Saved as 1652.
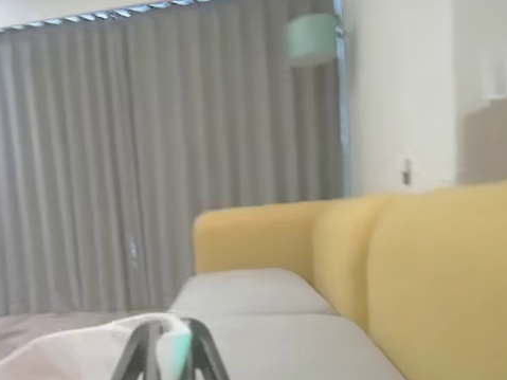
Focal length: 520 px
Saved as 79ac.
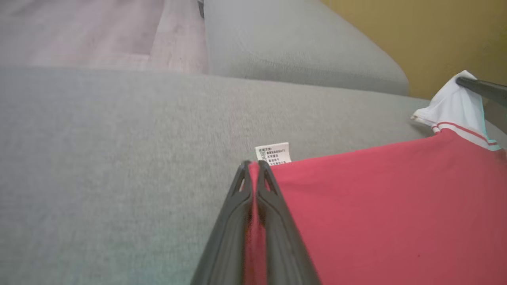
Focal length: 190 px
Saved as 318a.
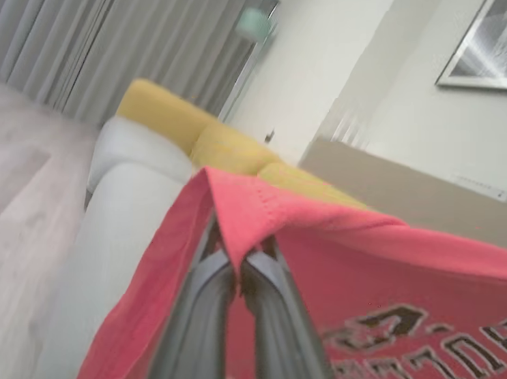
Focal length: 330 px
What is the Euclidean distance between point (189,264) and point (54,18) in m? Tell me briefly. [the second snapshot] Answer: Around 1.7 meters, point to point.
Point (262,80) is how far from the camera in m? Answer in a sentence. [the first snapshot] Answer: Point (262,80) sits about 3.7 meters away.
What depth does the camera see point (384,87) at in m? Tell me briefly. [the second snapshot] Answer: Roughly 0.5 meters from the viewpoint.
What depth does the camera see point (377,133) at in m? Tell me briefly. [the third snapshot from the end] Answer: Roughly 2.7 meters from the viewpoint.
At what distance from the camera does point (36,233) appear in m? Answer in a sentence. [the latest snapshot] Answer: That's 1.2 meters.
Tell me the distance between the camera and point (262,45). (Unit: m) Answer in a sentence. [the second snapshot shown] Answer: I'd estimate 0.5 meters.
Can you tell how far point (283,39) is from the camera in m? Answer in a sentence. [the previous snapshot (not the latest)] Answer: It's 0.5 meters away.
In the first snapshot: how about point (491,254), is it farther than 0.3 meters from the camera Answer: Yes.
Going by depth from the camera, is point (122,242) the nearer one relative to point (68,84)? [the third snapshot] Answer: Yes.
